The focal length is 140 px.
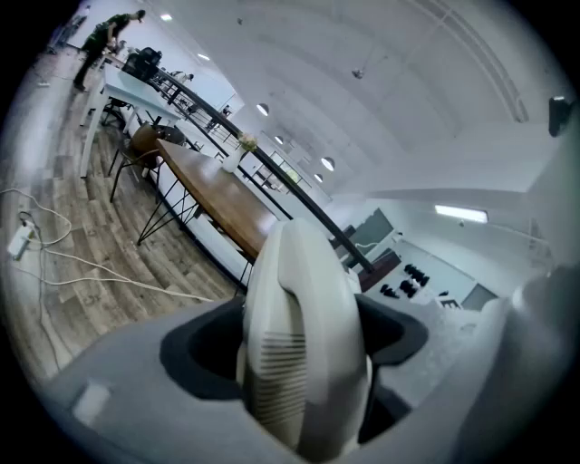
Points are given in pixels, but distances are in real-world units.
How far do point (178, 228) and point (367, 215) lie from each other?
4.09 meters

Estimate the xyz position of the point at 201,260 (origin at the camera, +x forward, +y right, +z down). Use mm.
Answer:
(1095, -847, 271)

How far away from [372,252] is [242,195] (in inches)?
162.81

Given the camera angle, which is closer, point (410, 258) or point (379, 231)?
point (410, 258)

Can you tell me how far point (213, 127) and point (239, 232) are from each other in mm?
7011

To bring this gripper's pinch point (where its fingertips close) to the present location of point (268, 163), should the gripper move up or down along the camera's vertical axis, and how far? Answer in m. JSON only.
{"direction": "up", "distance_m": 0.623}

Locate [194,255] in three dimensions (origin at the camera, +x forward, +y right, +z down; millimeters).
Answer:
(1066, -903, 218)

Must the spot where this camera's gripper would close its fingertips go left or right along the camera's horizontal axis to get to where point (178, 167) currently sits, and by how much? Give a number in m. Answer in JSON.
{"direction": "left", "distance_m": 0.503}

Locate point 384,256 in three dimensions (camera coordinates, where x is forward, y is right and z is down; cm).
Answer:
(125.9, 93.9, 26.1)

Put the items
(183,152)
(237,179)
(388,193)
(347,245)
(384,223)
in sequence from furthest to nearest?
(384,223) → (388,193) → (347,245) → (237,179) → (183,152)

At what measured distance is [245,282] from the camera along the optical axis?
122.7 cm

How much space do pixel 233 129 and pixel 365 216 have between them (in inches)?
145.89

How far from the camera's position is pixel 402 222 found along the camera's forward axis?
3449 mm

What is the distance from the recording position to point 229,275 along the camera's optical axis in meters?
1.19

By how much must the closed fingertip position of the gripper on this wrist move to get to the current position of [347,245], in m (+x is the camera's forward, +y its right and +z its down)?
(1.074, 0.473, 0.075)

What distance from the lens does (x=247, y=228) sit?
572 millimetres

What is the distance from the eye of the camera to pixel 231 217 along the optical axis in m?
0.53

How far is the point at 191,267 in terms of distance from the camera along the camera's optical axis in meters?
0.96

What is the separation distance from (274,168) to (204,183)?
662mm

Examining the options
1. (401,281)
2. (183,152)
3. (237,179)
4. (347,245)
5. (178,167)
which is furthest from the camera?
(401,281)

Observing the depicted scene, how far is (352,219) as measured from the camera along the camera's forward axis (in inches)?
144.70

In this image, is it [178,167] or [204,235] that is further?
[204,235]

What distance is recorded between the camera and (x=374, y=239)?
3.75m

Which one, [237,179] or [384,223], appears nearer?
[237,179]

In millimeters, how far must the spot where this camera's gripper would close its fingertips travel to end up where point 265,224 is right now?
704

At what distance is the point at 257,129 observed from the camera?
16.652 feet

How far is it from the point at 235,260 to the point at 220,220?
0.96m
